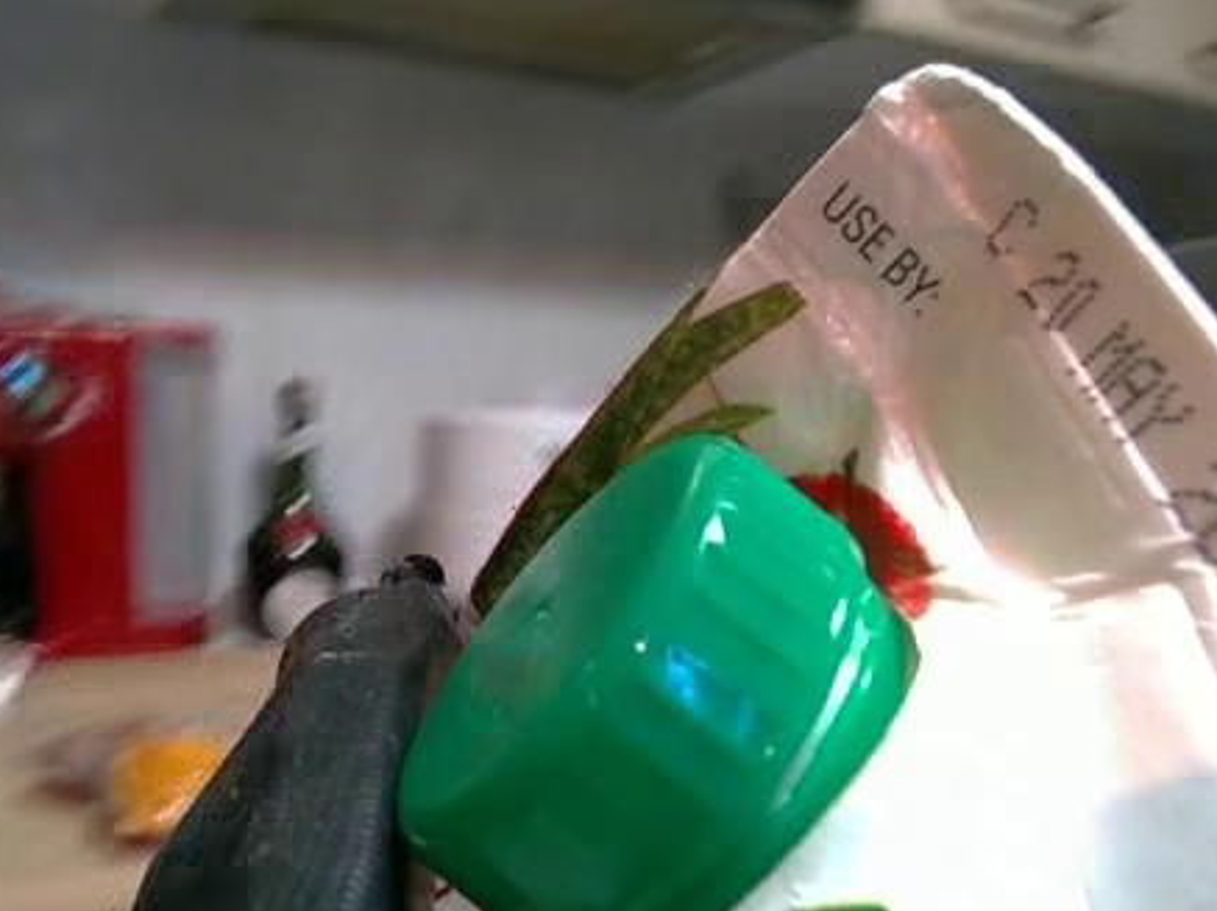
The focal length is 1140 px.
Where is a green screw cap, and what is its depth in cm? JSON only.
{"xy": [689, 670], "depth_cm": 6.3}
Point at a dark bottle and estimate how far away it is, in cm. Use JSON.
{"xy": [293, 553], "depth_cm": 99.0}
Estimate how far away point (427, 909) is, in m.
0.07
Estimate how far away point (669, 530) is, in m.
0.07
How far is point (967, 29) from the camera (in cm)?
99.3
